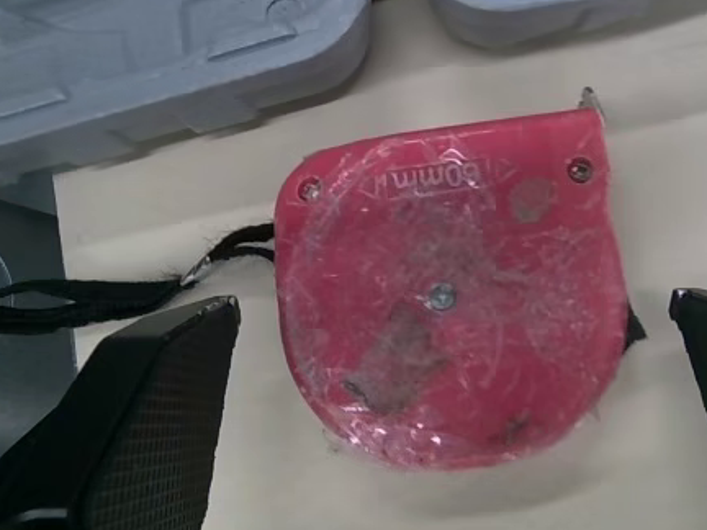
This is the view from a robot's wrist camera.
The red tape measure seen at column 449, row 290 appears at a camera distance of 0.102 m.
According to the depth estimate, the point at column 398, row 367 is 0.101 m from the camera.
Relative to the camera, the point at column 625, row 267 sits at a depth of 0.113 m.
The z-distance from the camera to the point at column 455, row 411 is 0.098 m.
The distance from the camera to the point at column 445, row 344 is 0.100 m.
